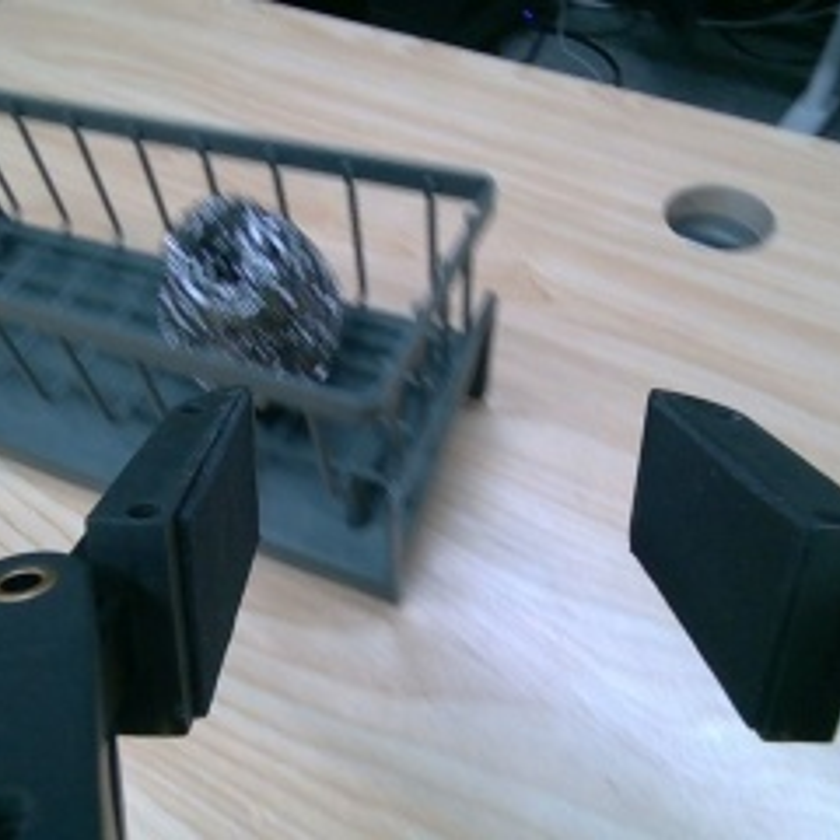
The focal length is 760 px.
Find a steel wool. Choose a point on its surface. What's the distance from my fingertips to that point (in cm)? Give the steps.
Where the fingertips would meet: pixel (443, 463), depth: about 11.2 cm
Steel wool: pixel (246, 313), depth: about 20.8 cm
Forward = object depth - fingertip depth = 20.8 - 11.2 = 9.6 cm
Right of the fingertips: about -4.6 cm
Down from the fingertips: about -3.5 cm
Distance = sqrt(forward^2 + right^2 + down^2) = sqrt(9.6^2 + (-4.6)^2 + (-3.5)^2) = 11.2 cm
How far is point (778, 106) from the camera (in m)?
1.544
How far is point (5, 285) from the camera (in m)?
0.314
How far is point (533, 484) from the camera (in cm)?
27.6
